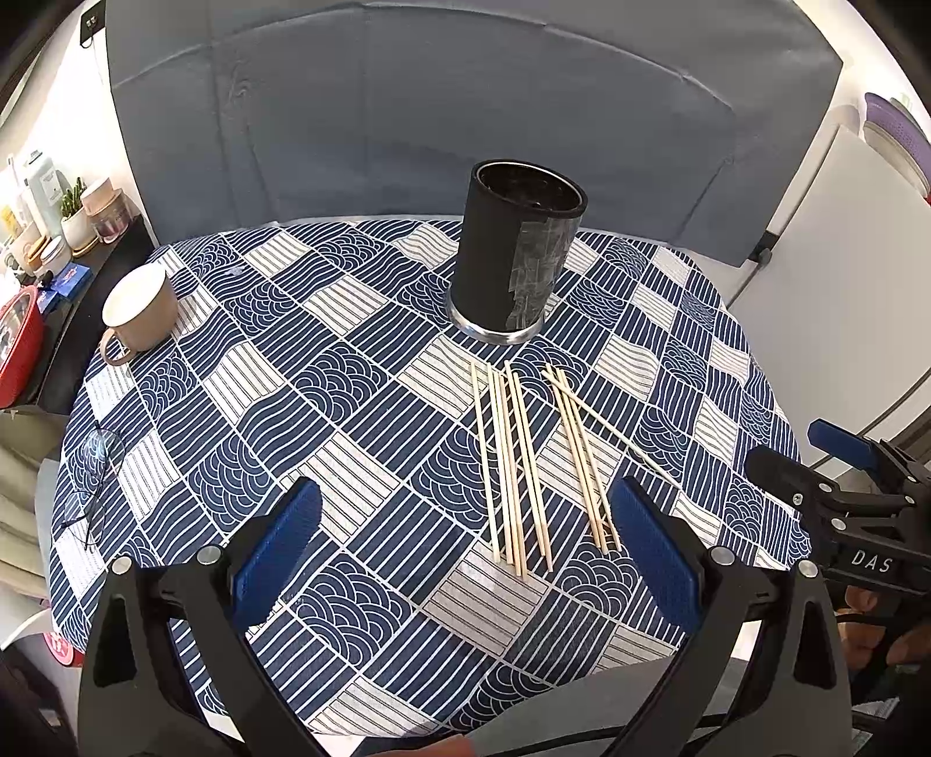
From the image, the width of the black cylindrical holder is estimated at 9.9 cm.
The estimated depth of the black cylindrical holder from the camera is 28.9 cm.
The Euclidean distance from the black cylindrical holder near (515, 257) to the blue-and-white patterned tablecloth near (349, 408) measures 19.9 cm.
